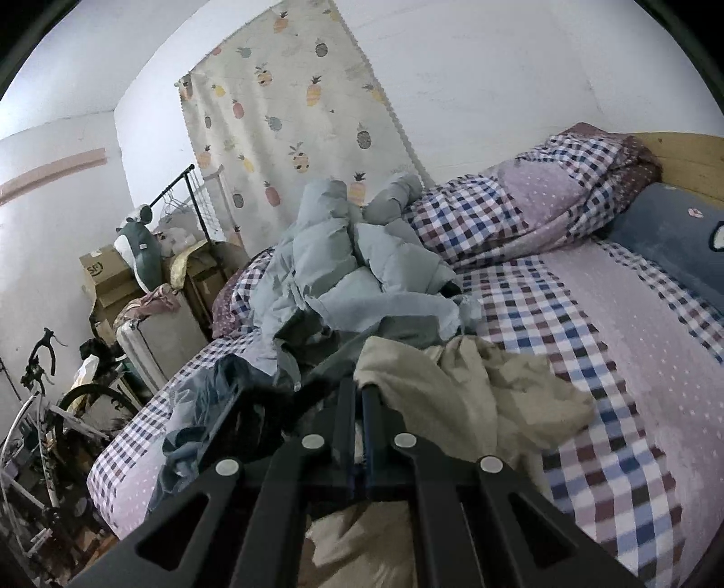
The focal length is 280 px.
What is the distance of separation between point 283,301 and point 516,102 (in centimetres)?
130.1

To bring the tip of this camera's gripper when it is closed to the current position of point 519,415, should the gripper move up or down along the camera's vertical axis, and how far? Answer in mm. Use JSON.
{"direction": "down", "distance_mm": 100}

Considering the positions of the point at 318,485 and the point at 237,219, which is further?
the point at 237,219

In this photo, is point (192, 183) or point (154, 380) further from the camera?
point (192, 183)

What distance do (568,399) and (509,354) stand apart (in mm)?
123

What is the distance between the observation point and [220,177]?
1.40m

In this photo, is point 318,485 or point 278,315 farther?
point 278,315

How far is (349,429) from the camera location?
3.46 inches

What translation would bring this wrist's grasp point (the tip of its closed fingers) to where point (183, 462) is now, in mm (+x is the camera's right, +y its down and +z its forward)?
(-278, 201, 205)

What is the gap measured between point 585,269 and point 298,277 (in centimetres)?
76.5

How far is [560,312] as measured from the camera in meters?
0.45

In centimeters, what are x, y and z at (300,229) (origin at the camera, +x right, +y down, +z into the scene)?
(-15.6, -23.2, 73.7)

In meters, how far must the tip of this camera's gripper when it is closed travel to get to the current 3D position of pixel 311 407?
0.07

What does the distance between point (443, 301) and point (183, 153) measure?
1.90 m

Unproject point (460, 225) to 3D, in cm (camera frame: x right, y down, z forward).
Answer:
(30.2, -25.8, 74.4)

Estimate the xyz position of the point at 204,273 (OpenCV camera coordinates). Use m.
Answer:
(-0.894, -0.233, 1.445)

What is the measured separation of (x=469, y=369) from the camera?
377 mm

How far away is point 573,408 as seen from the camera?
0.27m

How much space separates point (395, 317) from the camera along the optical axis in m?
0.53

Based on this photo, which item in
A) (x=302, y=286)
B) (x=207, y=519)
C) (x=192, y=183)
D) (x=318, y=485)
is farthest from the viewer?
(x=192, y=183)

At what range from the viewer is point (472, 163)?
40.67 inches

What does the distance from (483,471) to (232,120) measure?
1796mm

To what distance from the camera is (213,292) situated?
1.46 meters

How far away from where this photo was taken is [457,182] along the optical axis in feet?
2.85

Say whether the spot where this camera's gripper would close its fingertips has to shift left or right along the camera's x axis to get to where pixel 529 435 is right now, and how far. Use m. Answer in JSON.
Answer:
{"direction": "right", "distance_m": 0.212}

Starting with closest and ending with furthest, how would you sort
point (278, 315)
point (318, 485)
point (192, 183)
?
point (318, 485) < point (278, 315) < point (192, 183)

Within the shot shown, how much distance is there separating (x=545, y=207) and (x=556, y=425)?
65.8cm
